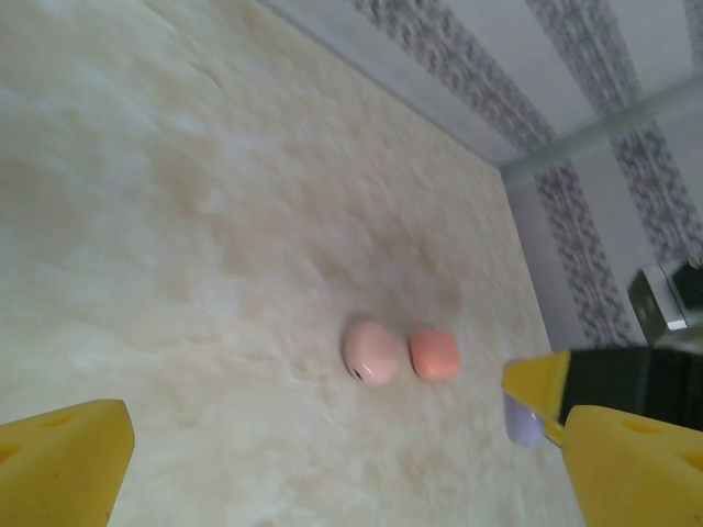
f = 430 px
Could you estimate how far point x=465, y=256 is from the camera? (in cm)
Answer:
About 55.0 cm.
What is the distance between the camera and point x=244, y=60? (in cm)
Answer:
About 35.0 cm.
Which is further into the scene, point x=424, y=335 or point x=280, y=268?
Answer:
Point x=424, y=335.
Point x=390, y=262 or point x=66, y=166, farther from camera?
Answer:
Point x=390, y=262.
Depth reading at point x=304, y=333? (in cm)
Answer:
About 30.4 cm.
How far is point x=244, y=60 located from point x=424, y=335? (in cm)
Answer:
About 27.9 cm.
